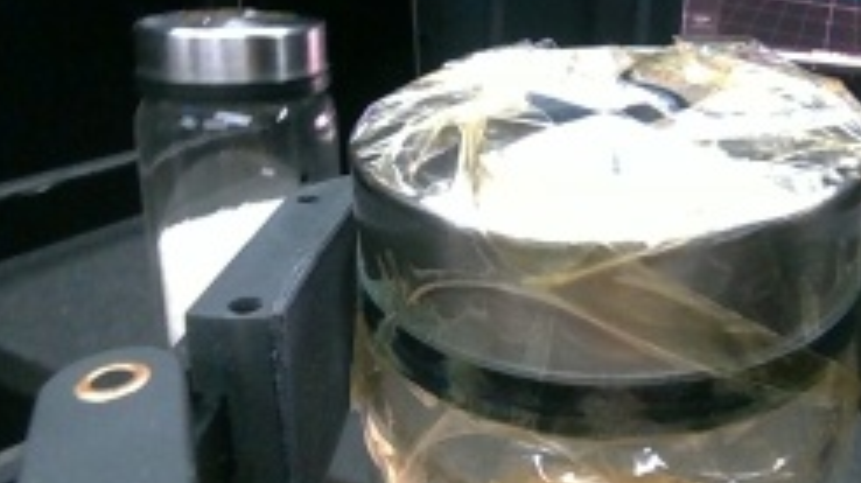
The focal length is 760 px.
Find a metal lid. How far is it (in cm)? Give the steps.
Pixel: (201, 43)
Opposite edges: (138, 47), (323, 47)
Size in pixels = 323 - 138 = 185 px
Actual size ≈ 4.7 cm
Depth = focal length * actual size / size in pixels = 760 * 4.7 / 185 = 19.3 cm
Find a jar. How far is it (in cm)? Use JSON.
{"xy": [236, 113], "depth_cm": 20.2}
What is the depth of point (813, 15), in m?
2.173
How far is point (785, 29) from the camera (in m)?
2.217
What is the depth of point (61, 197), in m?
0.304
